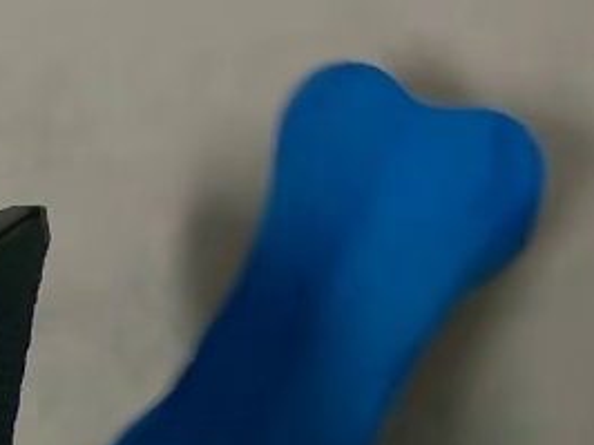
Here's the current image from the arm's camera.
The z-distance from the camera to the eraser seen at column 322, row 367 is 0.110m.
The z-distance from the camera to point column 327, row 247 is 0.116m.
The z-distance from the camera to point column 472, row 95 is 0.128m.
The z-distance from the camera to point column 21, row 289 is 0.091m.
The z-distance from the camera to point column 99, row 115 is 0.134m.
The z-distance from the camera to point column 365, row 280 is 0.113m.
